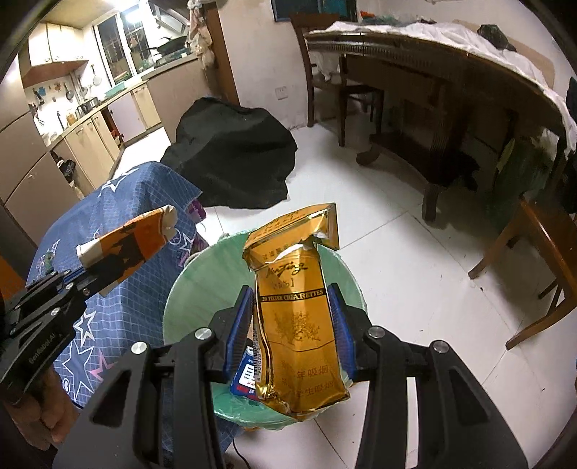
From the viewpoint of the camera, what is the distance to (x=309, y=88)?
1331mm

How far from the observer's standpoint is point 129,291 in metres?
0.25

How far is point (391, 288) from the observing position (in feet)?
2.32

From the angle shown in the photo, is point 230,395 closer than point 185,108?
Yes

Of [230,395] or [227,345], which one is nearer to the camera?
[227,345]

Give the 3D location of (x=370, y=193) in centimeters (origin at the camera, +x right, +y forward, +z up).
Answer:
(38.7, 102.0, 22.7)

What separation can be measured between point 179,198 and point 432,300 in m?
0.87

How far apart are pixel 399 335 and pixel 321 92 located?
1.66 meters

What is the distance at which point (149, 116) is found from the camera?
7.477 ft

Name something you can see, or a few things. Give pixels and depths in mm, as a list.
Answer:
- torn gold cigarette carton (299,324): 84 mm
- bin (202,299): 295 mm

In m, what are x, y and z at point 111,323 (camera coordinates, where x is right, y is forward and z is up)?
(-0.237, 0.205, -0.110)

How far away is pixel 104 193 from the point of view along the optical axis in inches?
15.54

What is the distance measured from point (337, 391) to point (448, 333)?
2.431 feet

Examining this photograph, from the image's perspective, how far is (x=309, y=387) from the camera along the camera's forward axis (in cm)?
8.1

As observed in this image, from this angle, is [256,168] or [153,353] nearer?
[153,353]

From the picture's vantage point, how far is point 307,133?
1.51 metres

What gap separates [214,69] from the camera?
3.547 ft

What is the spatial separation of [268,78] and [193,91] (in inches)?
22.45
